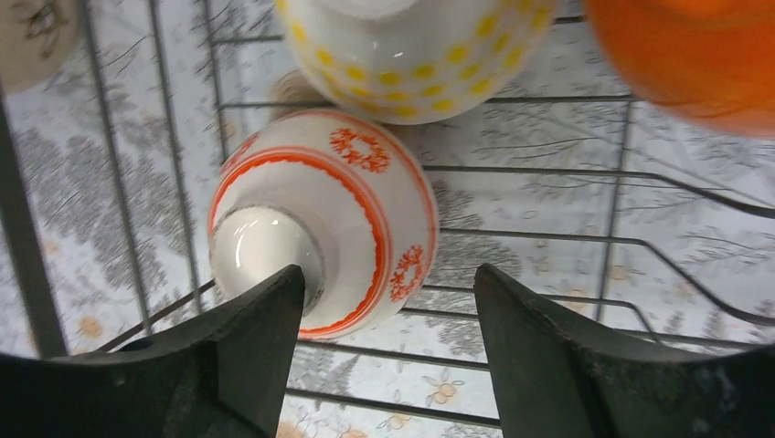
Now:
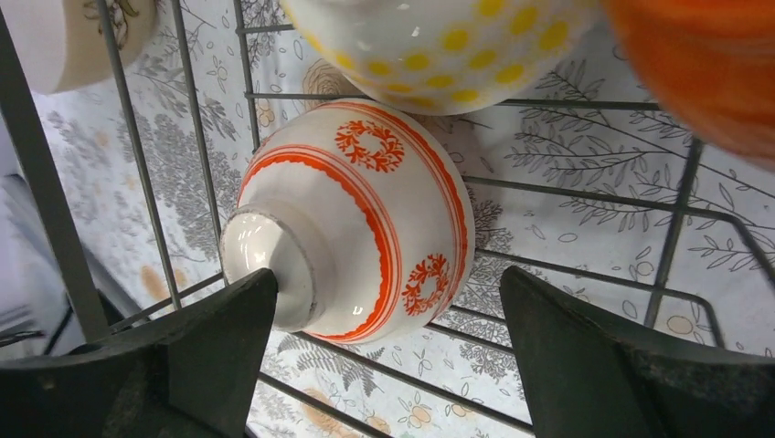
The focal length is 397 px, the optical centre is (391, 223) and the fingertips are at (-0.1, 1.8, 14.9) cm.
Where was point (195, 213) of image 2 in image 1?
[121, 246]
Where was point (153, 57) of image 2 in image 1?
[71, 73]
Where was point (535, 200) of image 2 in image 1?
[499, 185]
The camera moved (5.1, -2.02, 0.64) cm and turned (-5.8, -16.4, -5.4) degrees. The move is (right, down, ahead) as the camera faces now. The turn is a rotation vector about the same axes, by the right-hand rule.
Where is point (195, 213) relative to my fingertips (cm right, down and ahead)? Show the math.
Match in image 1: (121, 246)
Lens distortion: small
Corrected for the turn = (121, 246) rotated by (5.8, 16.4, 5.4) degrees = (264, 188)
Disparity in x = 264 - 195 = 69 px
Pixels from centre = 264 - 391 = -127 px
Depth = (focal length * move right - pixels from centre * move ahead) / disparity = (397 * 5.1 - (-127) * 0.64) / 69 = (2024.7 - (-81.28)) / 69 = 2105.98 / 69 = 30.5 cm
Right of the camera: about -15.2 cm
Down from the camera: about -0.8 cm
Offset = (right, down, depth) - fingertips = (-15.2, -0.8, 30.5) - (-0.1, 1.8, 14.9) = (-15.1, -2.6, 15.6) cm
Between the fingers? no
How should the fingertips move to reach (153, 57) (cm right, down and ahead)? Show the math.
Match in image 1: (71, 73)
Lens distortion: small
Corrected for the turn = (71, 73) rotated by (5.8, 16.4, 5.4) degrees = (232, 32)
Disparity in x = 232 - 153 = 79 px
Pixels from centre = 232 - 391 = -159 px
Depth = (focal length * move right - pixels from centre * move ahead) / disparity = (397 * 5.1 - (-159) * 0.64) / 79 = (2024.7 - (-101.76)) / 79 = 2126.46 / 79 = 26.9 cm
Right of the camera: about -16.4 cm
Down from the camera: about -11.4 cm
Offset = (right, down, depth) - fingertips = (-16.4, -11.4, 26.9) - (-0.1, 1.8, 14.9) = (-16.3, -13.2, 12.0) cm
Between the fingers? no
